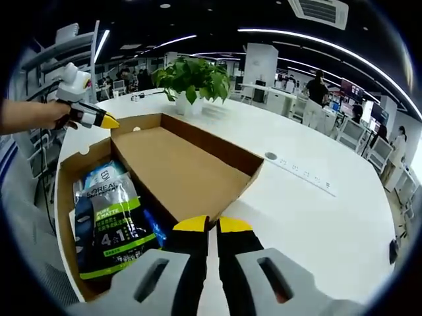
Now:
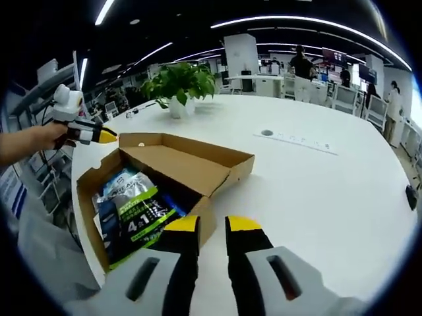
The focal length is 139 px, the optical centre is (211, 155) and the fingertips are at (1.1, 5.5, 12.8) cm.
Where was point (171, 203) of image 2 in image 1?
[152, 223]
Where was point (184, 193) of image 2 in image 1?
[166, 218]
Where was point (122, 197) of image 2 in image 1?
[102, 200]
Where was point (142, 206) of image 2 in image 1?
[120, 219]
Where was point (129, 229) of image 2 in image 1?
[103, 241]
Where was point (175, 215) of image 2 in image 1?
[154, 241]
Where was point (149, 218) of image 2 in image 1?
[125, 236]
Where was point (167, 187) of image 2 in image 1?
[149, 204]
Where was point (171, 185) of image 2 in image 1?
[153, 204]
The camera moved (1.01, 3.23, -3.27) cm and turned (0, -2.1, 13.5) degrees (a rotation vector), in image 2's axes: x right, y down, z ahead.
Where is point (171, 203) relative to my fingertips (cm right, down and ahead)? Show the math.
Same point in image 1: (152, 223)
Lens distortion: too large to triangulate
Estimated depth ≈ 17.6 cm
Right of the camera ≈ -5.4 cm
Down from the camera ≈ 6.5 cm
Offset = (right, down, depth) - fingertips = (-5.4, 6.5, 17.6) - (1.1, 5.5, 12.8) = (-6.5, 1.0, 4.8) cm
Between the fingers? no
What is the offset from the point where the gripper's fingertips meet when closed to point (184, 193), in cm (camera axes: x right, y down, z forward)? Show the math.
Same point in image 1: (166, 218)
Lens distortion: too large to triangulate
Estimated depth ≈ 17.7 cm
Right of the camera ≈ -3.6 cm
Down from the camera ≈ 5.1 cm
Offset = (right, down, depth) - fingertips = (-3.6, 5.1, 17.7) - (1.1, 5.5, 12.8) = (-4.7, -0.4, 4.9) cm
Between the fingers? no
